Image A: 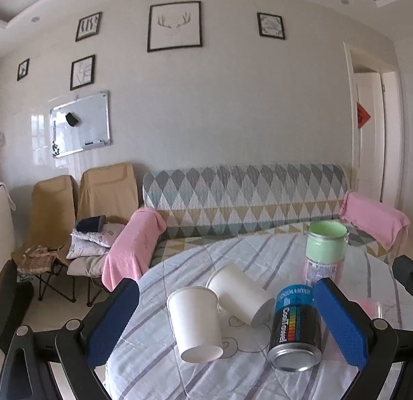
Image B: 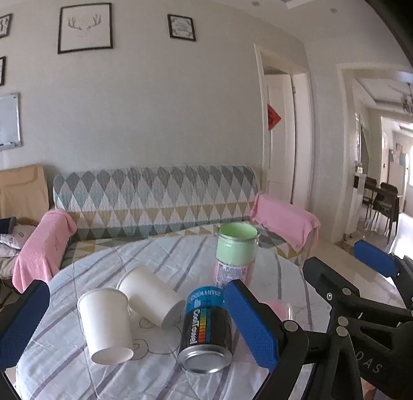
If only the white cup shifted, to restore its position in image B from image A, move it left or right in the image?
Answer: left
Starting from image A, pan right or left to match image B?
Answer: right
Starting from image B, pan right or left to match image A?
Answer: left
